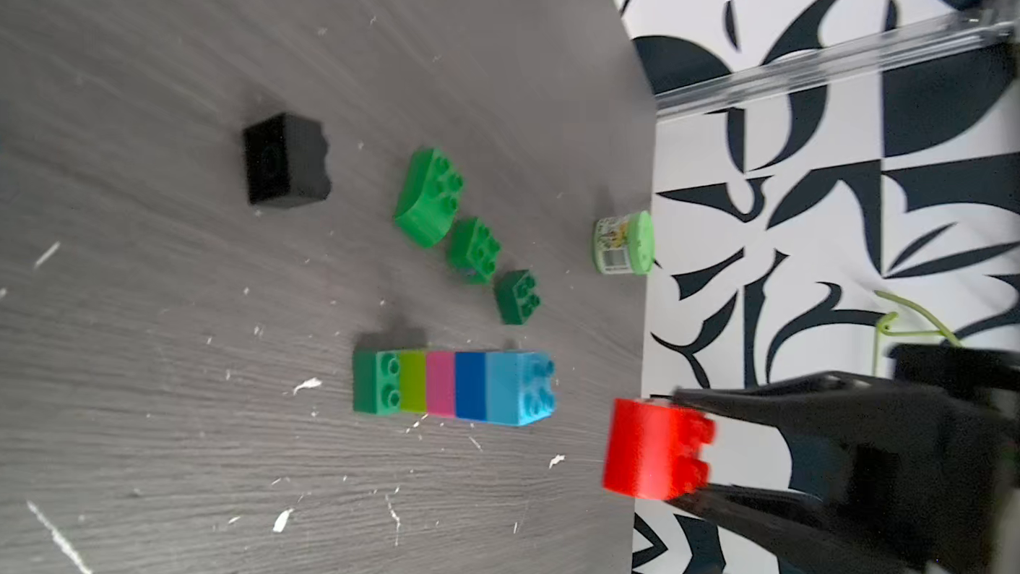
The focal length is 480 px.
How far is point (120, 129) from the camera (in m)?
0.177
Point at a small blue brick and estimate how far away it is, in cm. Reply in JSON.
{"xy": [516, 371], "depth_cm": 22.6}
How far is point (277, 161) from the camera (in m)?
0.205
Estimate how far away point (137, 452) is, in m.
0.181
